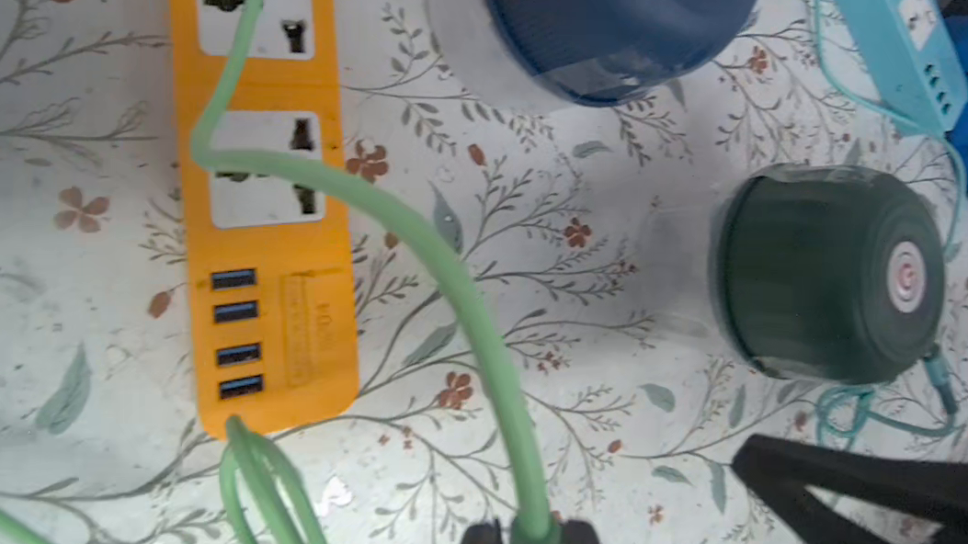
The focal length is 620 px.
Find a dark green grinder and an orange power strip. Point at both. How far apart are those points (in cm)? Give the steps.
Dark green grinder: pixel (828, 269), depth ≈ 22.6 cm
Orange power strip: pixel (270, 254), depth ≈ 19.2 cm
Difference across the image ≈ 18.9 cm
Depth difference = 22.6 - 19.2 = 3.4 cm
Total distance = √(difference across the image² + depth difference²) = √(18.9² + 3.4²) = 19.2 cm
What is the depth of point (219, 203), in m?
0.185
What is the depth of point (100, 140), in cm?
19.6
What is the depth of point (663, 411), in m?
0.311
